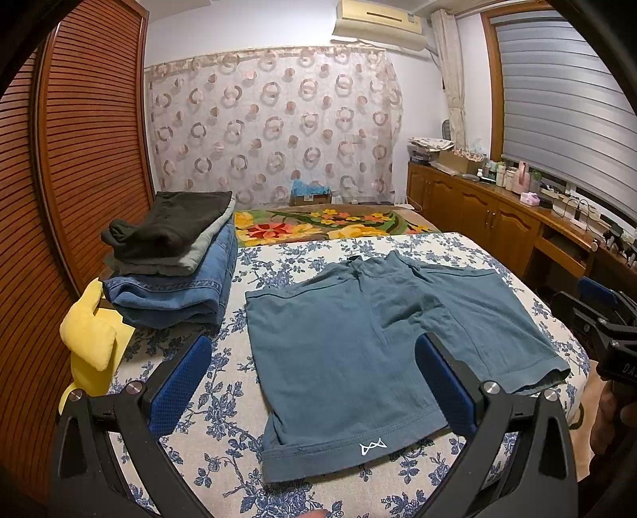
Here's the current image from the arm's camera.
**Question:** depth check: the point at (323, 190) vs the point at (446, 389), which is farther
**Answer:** The point at (323, 190) lies farther out.

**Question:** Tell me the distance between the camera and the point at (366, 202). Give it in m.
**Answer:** Looks like 2.13 meters.

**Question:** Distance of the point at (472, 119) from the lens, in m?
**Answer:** 1.48 meters.

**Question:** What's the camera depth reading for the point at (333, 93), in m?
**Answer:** About 1.65 meters.

